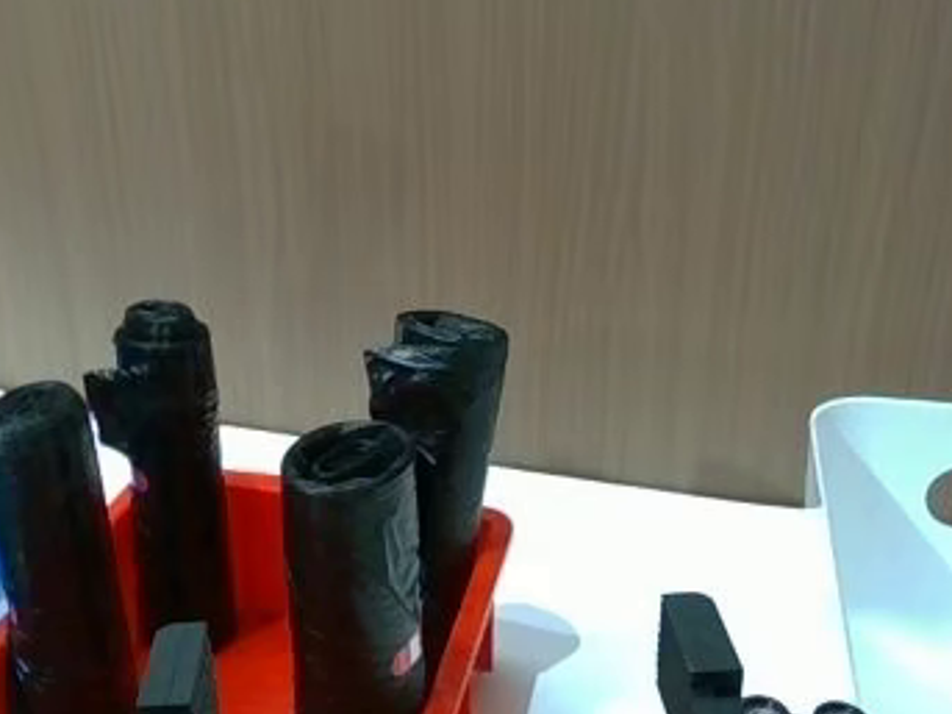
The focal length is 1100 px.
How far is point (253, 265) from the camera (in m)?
0.667
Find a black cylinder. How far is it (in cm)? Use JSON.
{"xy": [345, 476], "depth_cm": 33.9}
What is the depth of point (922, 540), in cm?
49.0
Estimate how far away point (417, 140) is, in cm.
60.7
